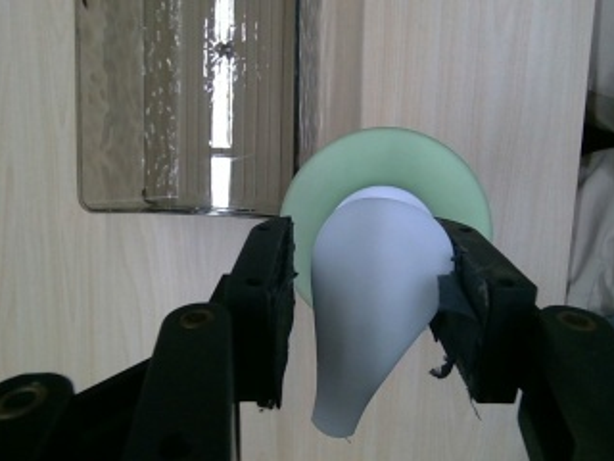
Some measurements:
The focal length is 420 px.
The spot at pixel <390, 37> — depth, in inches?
About 12.6 in

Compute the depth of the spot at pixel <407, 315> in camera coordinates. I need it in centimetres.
About 9.2 cm

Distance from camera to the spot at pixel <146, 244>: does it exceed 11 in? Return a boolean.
True

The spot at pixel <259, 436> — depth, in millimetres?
About 373 mm

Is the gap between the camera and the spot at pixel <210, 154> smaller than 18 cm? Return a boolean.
False

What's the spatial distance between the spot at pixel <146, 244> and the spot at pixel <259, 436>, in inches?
About 7.8 in

